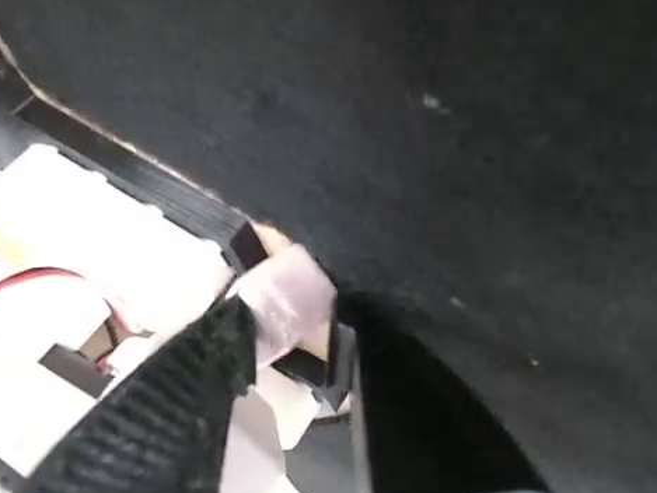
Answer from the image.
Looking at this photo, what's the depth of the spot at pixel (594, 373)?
9.7 cm

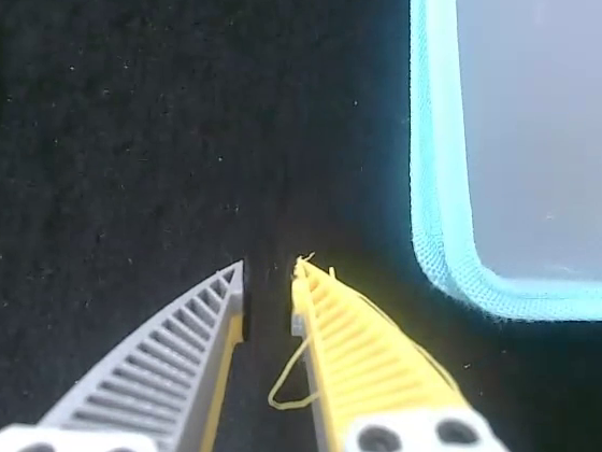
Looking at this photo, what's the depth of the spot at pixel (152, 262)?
17.3 cm

